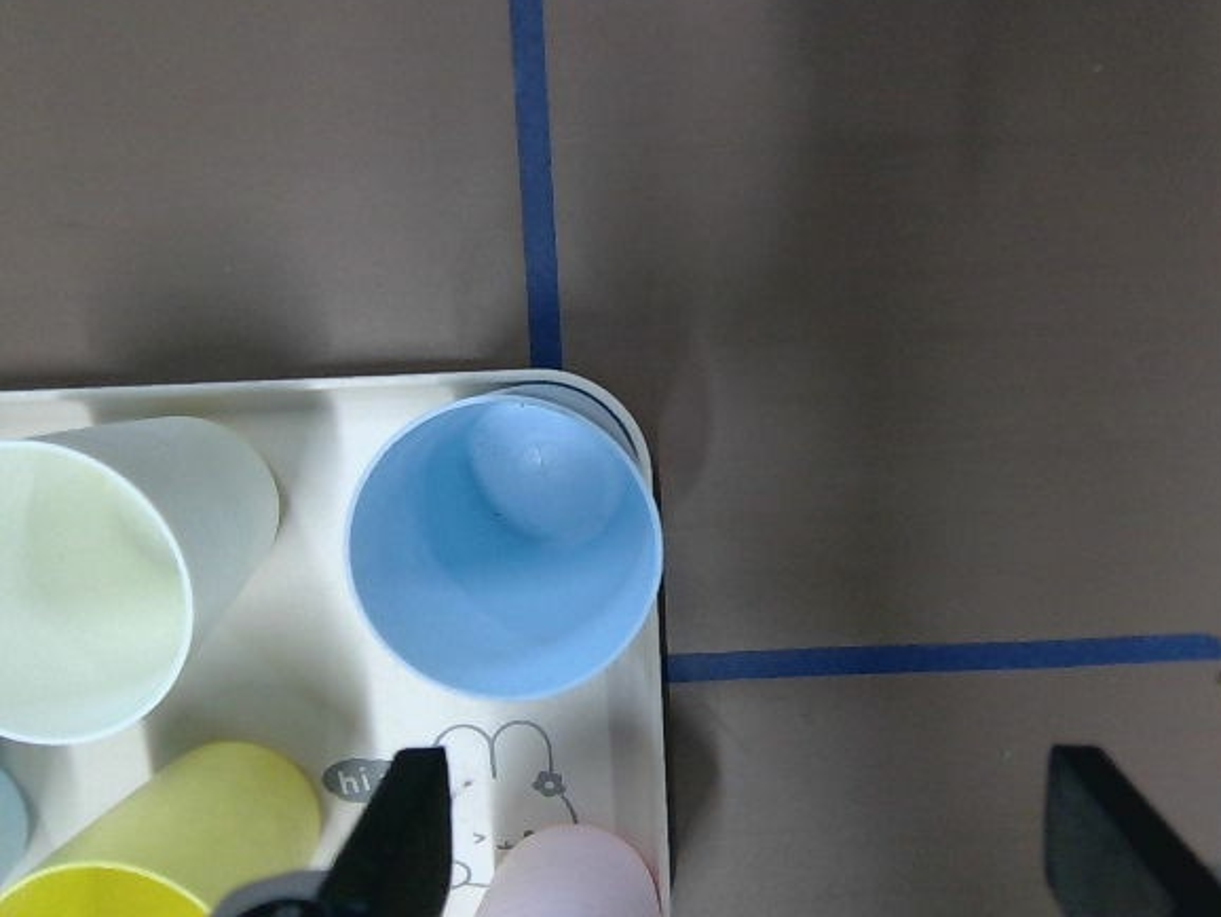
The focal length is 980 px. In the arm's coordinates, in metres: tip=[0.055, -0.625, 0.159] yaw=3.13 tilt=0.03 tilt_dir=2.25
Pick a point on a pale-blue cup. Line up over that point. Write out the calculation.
Pale-blue cup: pixel (503, 527)
Spot straight below the gripper: (712, 518)
Offset right in the picture ≈ -0.067 m
Offset up in the picture ≈ 0.000 m
Picture right, in the arm's axes = (cos(yaw), sin(yaw)) = (cos(3.13), sin(3.13)) = (-1.000, 0.012)
Picture up, in the arm's axes = (-sin(yaw), cos(yaw)) = (-0.012, -1.000)
Move = offset right · picture right + offset up · picture up = -0.067 · (-1.000, 0.012) + 0.000 · (-0.012, -1.000) = (0.067, -0.001) m
Target = tip + move = (0.055, -0.625) + (0.067, -0.001) = (0.122, -0.626) m
Length of the move = √(0.067² + (-0.001)²) = 0.067 m
Lined up before moving (within 0.02 m)? 0.067 ≥ 0.02, so no
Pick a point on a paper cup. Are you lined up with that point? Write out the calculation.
Paper cup: pixel (142, 577)
Spot straight below the gripper: (712, 518)
Offset right in the picture ≈ -0.179 m
Offset up in the picture ≈ -0.010 m
Picture right, in the arm's axes = (cos(yaw), sin(yaw)) = (cos(3.13), sin(3.13)) = (-1.000, 0.012)
Picture up, in the arm's axes = (-sin(yaw), cos(yaw)) = (-0.012, -1.000)
Move = offset right · picture right + offset up · picture up = -0.179 · (-1.000, 0.012) + (-0.010) · (-0.012, -1.000) = (0.179, 0.008) m
Target = tip + move = (0.055, -0.625) + (0.179, 0.008) = (0.234, -0.617) m
Length of the move = √(0.179² + 0.008²) = 0.179 m
Lined up (within 0.02 m)? 0.179 ≥ 0.02, so no
